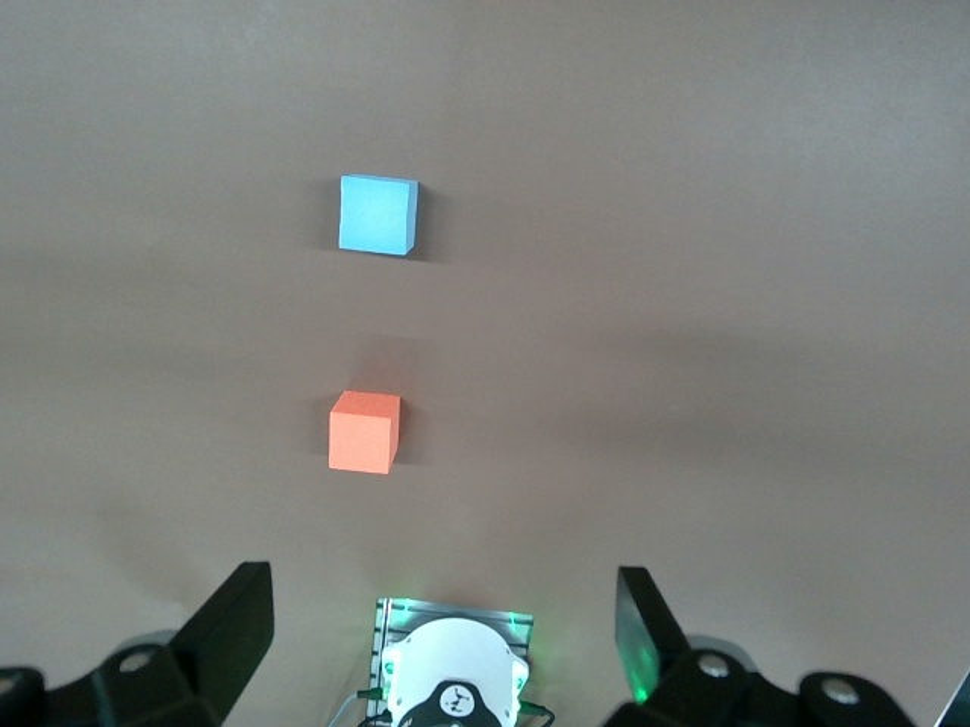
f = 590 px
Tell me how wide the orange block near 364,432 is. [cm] Somewhere near 6.9 cm.
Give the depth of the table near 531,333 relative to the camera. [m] About 0.604 m.
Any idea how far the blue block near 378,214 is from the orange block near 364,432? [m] About 0.212 m apart.
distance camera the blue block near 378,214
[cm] Around 50.6 cm.
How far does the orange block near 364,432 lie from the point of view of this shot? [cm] It's 58.1 cm away.
